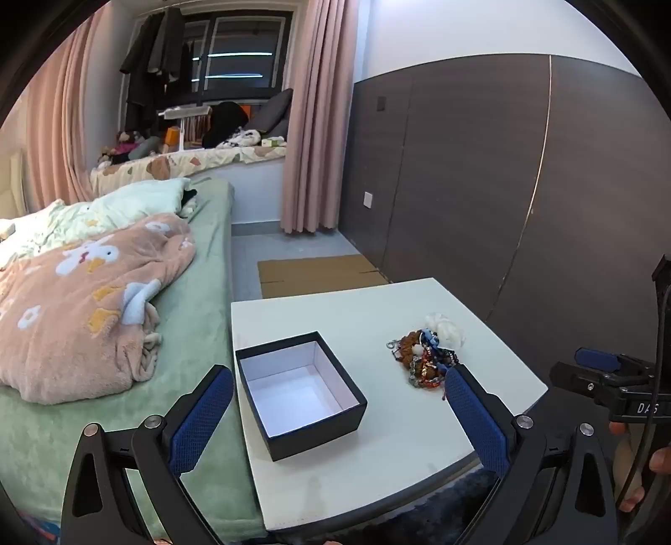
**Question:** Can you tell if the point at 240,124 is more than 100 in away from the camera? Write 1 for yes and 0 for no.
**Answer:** 0

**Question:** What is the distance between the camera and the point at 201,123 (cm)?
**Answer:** 173.0 cm

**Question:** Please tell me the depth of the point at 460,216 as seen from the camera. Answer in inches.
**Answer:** 34.1 in

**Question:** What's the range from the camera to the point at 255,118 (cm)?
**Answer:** 165.9 cm

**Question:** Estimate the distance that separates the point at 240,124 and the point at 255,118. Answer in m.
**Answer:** 0.159 m

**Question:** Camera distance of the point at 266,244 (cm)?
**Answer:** 169.2 cm

